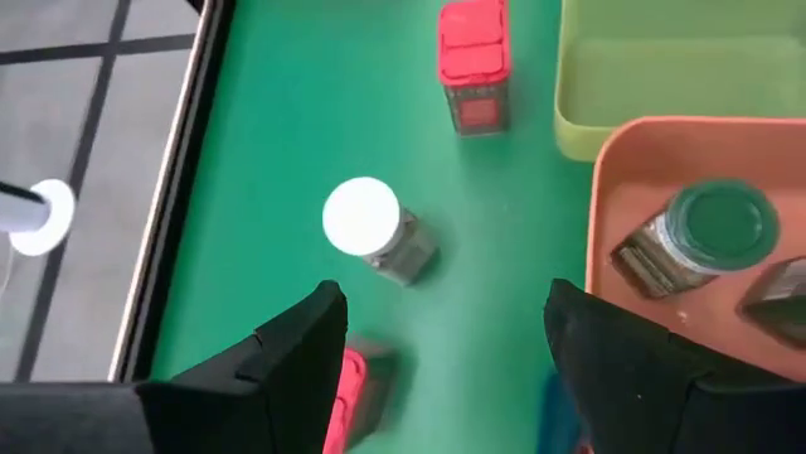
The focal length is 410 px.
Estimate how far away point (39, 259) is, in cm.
163.8
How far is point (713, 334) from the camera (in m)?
0.27
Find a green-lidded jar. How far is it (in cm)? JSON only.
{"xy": [709, 237], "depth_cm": 18.6}
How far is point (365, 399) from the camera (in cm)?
25.3
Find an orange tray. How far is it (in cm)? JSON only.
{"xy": [664, 153], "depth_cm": 26.1}
